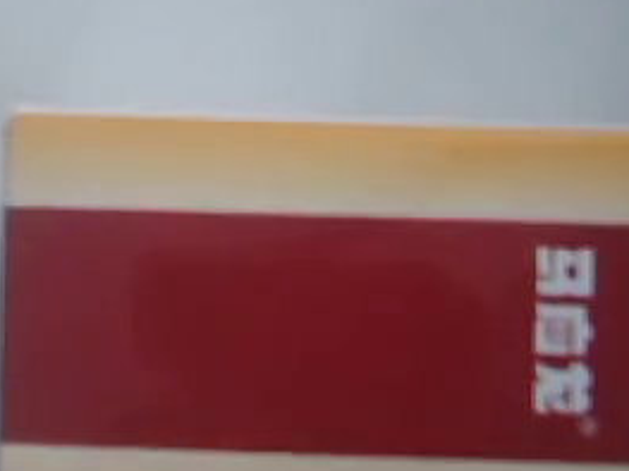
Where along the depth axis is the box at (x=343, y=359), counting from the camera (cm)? ~9.6 cm
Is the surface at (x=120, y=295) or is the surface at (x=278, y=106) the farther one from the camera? The surface at (x=278, y=106)
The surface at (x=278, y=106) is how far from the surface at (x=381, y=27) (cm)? ~1.4 cm
